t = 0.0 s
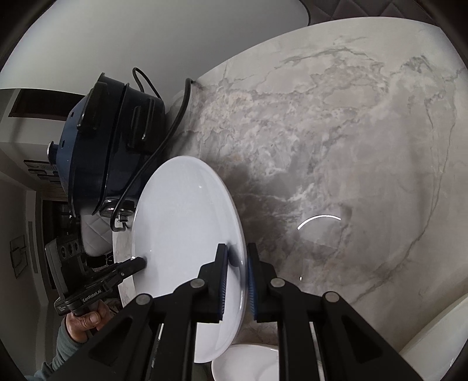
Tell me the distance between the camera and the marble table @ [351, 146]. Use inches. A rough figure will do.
About 4in
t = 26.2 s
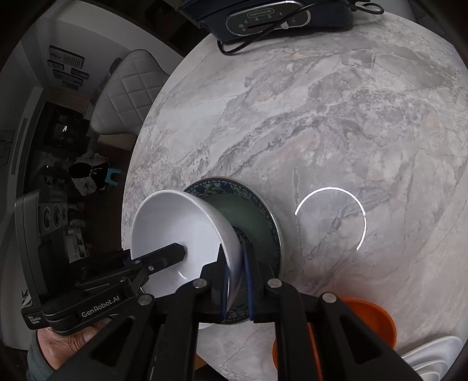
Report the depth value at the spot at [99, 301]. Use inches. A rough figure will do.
About 3in
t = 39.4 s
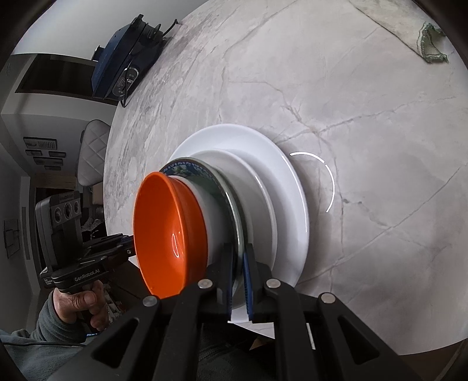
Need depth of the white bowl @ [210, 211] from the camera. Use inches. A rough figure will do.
About 5in
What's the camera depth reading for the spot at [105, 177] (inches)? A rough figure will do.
About 24in
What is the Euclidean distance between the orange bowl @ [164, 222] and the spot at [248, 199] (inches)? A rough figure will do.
About 4in
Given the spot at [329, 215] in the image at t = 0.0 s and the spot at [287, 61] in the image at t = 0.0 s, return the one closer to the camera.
The spot at [329, 215] in the image at t = 0.0 s
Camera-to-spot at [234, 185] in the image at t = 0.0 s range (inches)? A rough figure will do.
About 7in
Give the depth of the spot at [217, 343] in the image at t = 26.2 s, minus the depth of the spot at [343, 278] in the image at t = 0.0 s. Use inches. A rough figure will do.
4in
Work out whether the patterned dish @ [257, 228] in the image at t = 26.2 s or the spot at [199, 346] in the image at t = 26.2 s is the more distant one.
The spot at [199, 346] in the image at t = 26.2 s
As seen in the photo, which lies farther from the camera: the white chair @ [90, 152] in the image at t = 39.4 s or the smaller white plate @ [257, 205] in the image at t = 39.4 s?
The white chair
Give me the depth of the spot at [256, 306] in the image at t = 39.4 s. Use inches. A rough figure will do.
About 3in
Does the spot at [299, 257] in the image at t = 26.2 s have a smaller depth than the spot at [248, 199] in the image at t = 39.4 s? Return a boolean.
False
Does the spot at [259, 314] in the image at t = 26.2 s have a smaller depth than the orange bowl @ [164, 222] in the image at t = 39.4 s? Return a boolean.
True
